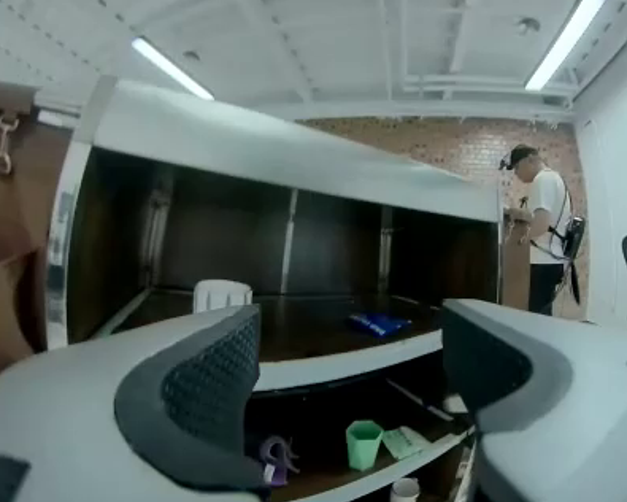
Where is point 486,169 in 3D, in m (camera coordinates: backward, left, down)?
(-2.130, -1.932, -0.835)

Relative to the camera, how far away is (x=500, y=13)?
2.980 feet

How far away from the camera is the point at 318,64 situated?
227.3cm

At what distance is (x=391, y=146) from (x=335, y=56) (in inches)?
49.51

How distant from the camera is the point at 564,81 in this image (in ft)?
4.42

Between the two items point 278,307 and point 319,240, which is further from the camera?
point 319,240

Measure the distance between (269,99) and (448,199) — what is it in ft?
11.51

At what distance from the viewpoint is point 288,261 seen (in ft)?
2.50

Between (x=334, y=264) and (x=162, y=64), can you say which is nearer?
(x=334, y=264)

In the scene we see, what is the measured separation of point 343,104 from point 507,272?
9.481ft

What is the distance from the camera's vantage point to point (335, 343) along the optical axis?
41.6cm

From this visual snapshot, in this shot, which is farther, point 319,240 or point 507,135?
point 507,135

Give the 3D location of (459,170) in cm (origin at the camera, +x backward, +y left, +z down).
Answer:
(-224.5, -162.7, -83.9)

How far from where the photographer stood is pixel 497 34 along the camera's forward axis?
1.19 metres

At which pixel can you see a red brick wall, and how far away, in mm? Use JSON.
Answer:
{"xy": [432, 140], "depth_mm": 2334}

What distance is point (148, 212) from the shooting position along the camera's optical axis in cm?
58.6

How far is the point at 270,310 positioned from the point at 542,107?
3.53 m

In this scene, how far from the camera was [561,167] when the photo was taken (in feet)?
5.83
